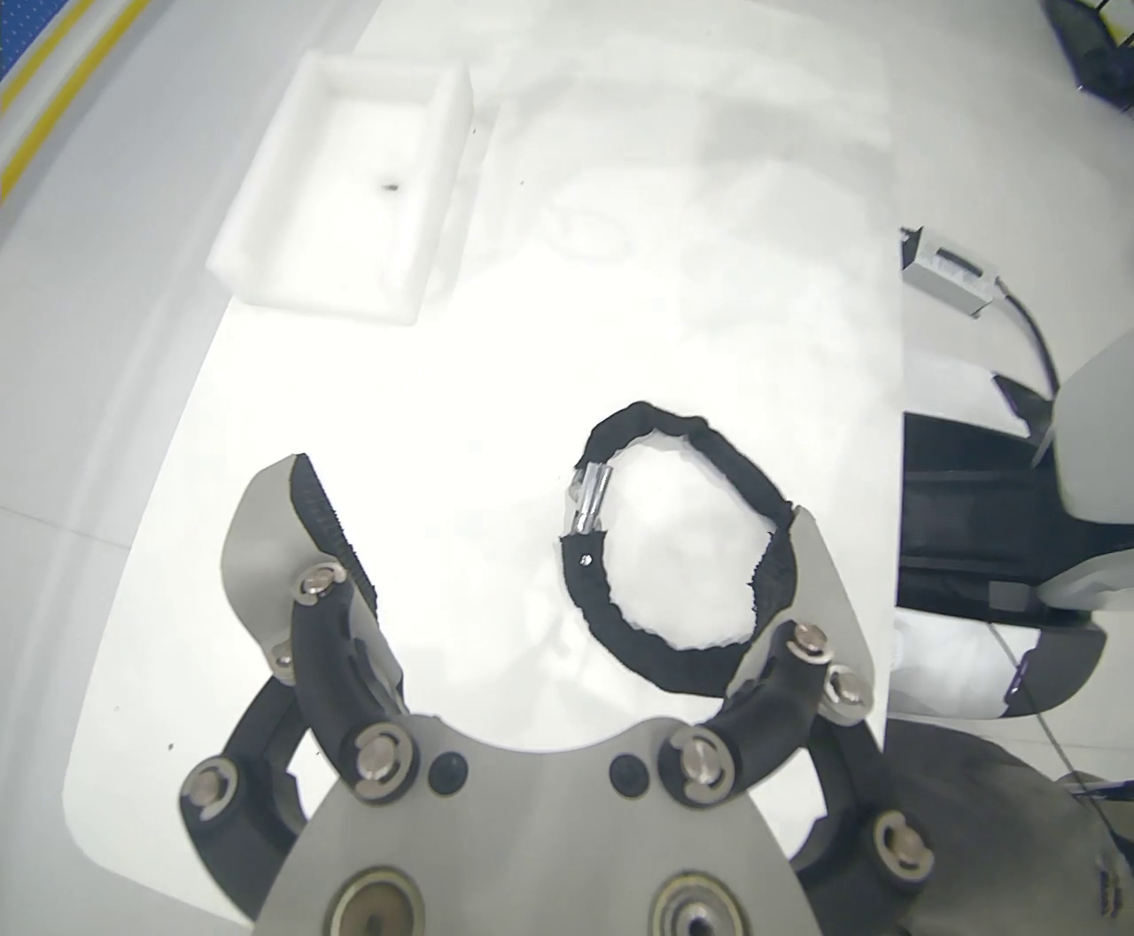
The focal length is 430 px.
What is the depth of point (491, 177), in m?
0.395
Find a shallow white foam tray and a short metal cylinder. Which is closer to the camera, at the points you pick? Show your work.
Shallow white foam tray: pixel (339, 189), depth ≈ 37.2 cm
Short metal cylinder: pixel (593, 503), depth ≈ 29.5 cm
Compare the depths: 29.5 < 37.2
Closer: short metal cylinder
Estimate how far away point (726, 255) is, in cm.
38.3
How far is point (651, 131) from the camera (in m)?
0.413
